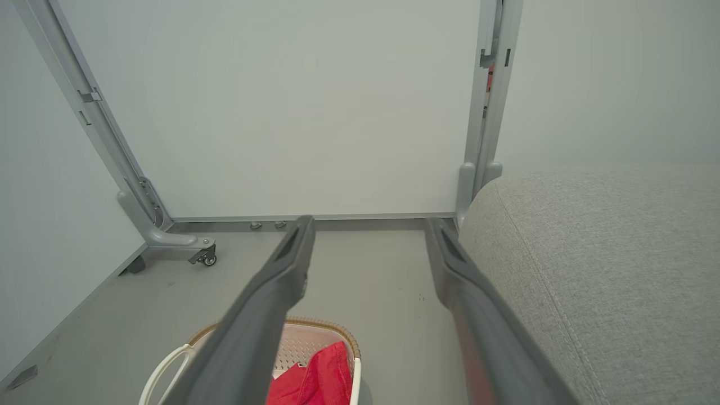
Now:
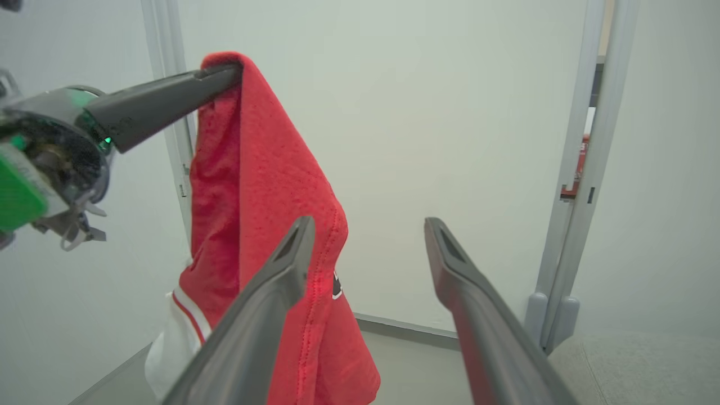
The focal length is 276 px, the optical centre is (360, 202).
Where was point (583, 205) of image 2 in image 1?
[500, 69]
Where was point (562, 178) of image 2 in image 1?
[480, 45]
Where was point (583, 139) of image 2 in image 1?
[497, 3]
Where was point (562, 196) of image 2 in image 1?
[482, 62]
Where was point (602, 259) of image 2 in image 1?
[519, 120]
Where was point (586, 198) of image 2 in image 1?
[504, 61]
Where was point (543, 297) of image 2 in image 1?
[471, 165]
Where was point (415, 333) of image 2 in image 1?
[368, 223]
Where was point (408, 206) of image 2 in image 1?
[339, 97]
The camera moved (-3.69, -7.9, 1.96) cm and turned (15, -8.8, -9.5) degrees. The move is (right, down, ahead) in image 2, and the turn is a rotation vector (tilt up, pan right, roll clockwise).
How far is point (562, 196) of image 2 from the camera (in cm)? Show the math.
Match in image 1: (482, 62)
Lens distortion: small
Corrected for the turn = (482, 62) rotated by (-15, 8.8, 9.5) degrees = (540, 160)
Shift in y = 160 - 196 = -36 px
Pixels from centre = 160 - 202 = -42 px
Depth = (focal length * move down - pixels from centre * move ahead) / shift = (276 * (-7.9) - (-42) * 1.96) / (-36) = (-2180.4 - (-82.32)) / (-36) = -2098.08 / (-36) = 58.3 cm
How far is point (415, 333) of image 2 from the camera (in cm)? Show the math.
Match in image 1: (368, 223)
Lens distortion: small
Corrected for the turn = (368, 223) rotated by (-15, 8.8, 9.5) degrees = (403, 305)
Shift in y = 305 - 333 = -28 px
Pixels from centre = 305 - 202 = 103 px
Depth = (focal length * move down - pixels from centre * move ahead) / shift = (276 * (-7.9) - 103 * 1.96) / (-28) = (-2180.4 - 201.88) / (-28) = -2382.28 / (-28) = 85.1 cm
